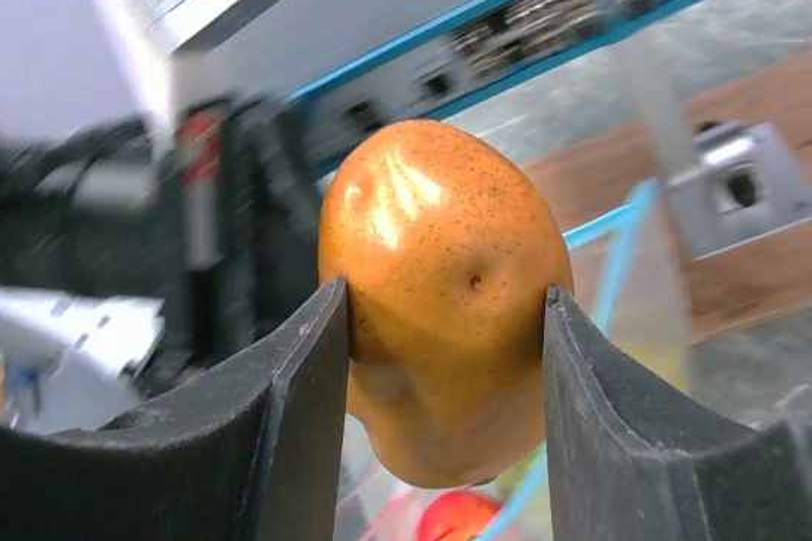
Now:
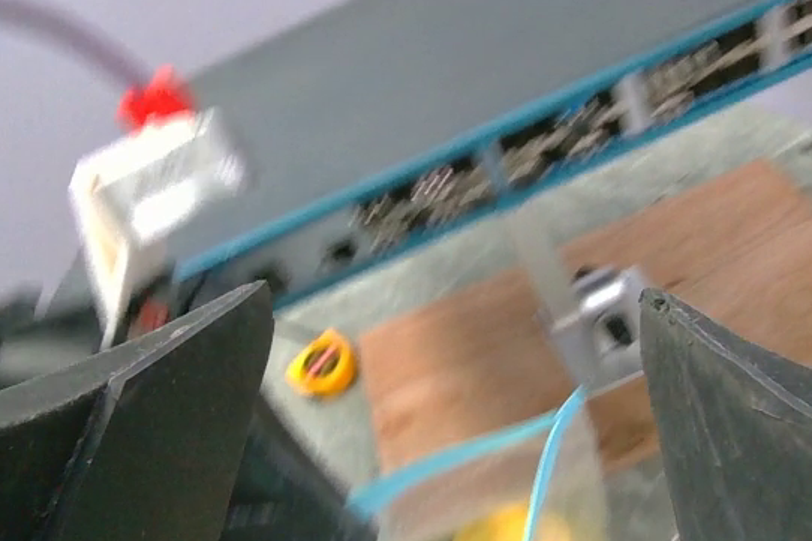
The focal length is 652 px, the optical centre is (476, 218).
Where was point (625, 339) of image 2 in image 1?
[748, 200]
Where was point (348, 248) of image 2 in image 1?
[442, 79]
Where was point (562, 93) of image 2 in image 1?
out of view
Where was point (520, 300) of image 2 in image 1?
[636, 155]
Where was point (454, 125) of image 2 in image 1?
out of view
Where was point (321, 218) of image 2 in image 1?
[412, 48]
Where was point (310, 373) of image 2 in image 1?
hidden
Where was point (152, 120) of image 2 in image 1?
moved
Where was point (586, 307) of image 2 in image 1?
[706, 164]
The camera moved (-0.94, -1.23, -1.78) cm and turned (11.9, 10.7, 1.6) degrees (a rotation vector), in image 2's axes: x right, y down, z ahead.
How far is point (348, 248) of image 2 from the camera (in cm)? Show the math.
In image 1: (442, 79)
Lens distortion: small
Without the rotation = (442, 79) rotated by (-11.9, -10.7, -1.6) degrees = (317, 218)
Disparity in x = 317 − 348 = -31 px
Pixels from centre = 317 − 476 = -159 px
Depth = (focal length × move right − pixels from centre × move ahead) / disparity = (652 × (-0.94) − (-159) × (-1.78)) / (-31) = (-612.88 − 283.02) / (-31) = -895.9 / (-31) = 28.9 cm
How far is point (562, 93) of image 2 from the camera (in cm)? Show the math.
In image 1: out of view, so can't triangulate
Depth ≈ 27.1 cm
